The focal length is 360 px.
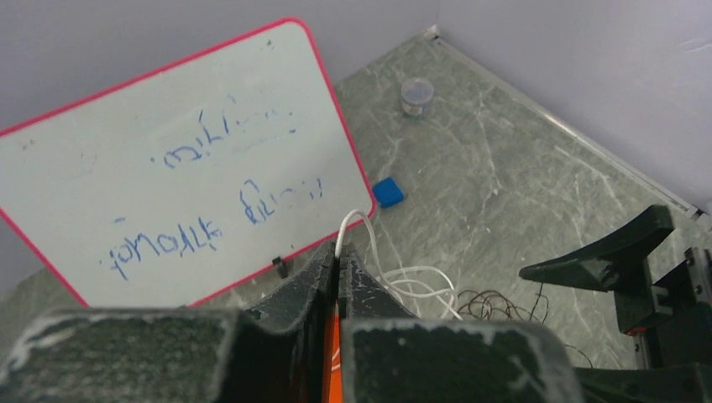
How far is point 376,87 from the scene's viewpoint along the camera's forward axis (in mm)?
748

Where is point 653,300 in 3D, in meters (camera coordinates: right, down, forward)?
(0.215, 0.070, 0.258)

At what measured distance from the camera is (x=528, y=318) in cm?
51.7

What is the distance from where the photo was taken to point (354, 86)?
2.470ft

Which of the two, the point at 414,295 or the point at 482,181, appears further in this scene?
the point at 482,181

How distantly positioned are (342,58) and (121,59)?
39.1 centimetres

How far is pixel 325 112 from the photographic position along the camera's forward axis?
19.36 inches

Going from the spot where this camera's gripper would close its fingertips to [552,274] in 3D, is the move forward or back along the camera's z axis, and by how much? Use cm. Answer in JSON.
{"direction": "forward", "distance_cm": 16.2}

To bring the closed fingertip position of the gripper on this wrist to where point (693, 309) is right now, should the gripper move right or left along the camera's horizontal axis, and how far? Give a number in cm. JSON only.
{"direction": "right", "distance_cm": 21.8}

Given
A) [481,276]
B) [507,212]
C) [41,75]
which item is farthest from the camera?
[507,212]

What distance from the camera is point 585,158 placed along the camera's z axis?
25.30 inches

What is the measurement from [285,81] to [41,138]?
0.281 metres

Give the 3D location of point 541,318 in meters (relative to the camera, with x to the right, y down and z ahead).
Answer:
(0.269, 0.165, 0.517)

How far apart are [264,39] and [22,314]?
55.9 cm

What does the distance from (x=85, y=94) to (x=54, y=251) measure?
0.672 ft

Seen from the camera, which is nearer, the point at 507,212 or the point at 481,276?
the point at 481,276

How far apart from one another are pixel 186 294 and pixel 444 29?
764 millimetres

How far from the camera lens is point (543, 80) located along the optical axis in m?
0.709

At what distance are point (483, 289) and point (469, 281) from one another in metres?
0.022

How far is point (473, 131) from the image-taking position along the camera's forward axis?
26.88 inches

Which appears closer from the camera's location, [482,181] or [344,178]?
[344,178]

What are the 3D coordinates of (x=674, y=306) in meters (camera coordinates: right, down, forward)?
(0.224, 0.072, 0.251)

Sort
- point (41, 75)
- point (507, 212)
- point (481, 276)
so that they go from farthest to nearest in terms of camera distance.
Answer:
point (507, 212), point (481, 276), point (41, 75)

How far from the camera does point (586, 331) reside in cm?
50.5

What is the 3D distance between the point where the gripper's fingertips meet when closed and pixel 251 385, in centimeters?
11.2

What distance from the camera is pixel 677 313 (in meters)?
0.244

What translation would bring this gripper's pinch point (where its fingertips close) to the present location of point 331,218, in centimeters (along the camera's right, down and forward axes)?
(-3.0, 0.5, 39.5)
